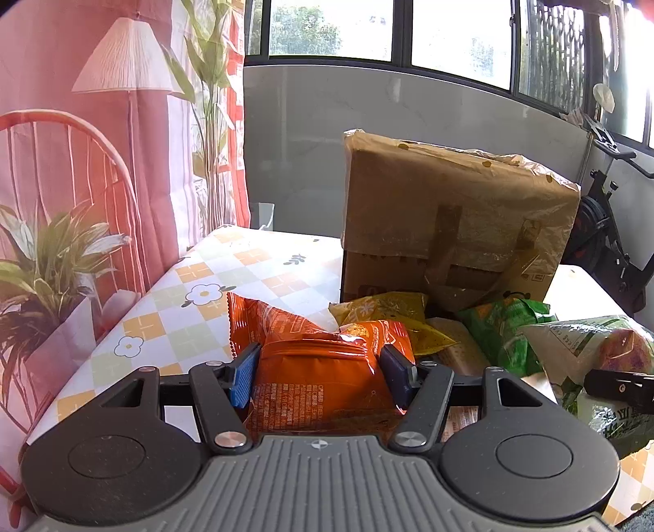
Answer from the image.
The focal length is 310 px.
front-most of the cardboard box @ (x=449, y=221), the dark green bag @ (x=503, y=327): the dark green bag
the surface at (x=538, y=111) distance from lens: 126.1 centimetres
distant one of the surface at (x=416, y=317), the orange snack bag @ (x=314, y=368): the surface at (x=416, y=317)
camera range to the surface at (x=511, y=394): 7.8 centimetres
